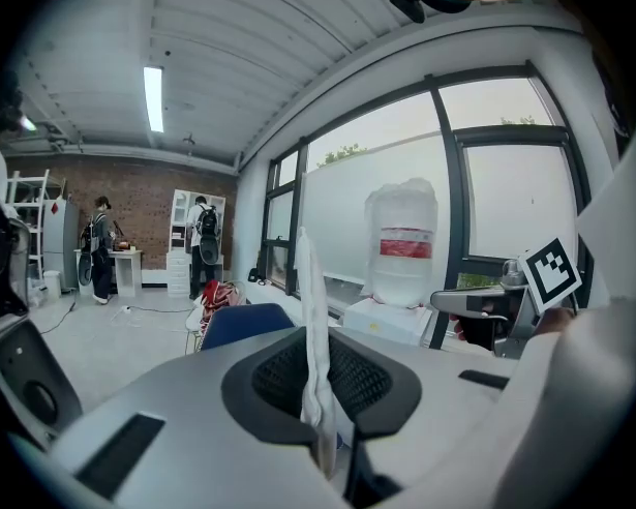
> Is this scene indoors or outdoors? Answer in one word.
Indoors
> What's the depth to point (300, 123) (centimetres)? Roughly is fine. Say it as you would aloud.
one hundred sixty-six centimetres
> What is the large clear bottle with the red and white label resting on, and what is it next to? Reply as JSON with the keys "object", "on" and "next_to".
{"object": "large clear bottle", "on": "white dispenser", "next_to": "window"}
> Now find how far point (327, 171) is from the blue chair at (244, 323). (Unit: centimetres) Roughly is fine. Say it as you would aloud.
one hundred seventy-five centimetres
> Say the depth of the blue chair at (244, 323). (Unit: centimetres) Roughly is fine. Say it as you would aloud.
fifty-six centimetres
> Would point (422, 199) be more than 20 centimetres from the camera in this shot?
yes
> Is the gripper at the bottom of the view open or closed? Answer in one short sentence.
The gripper looks closed on a strip of white material.
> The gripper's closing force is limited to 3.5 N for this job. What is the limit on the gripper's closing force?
3.5 N
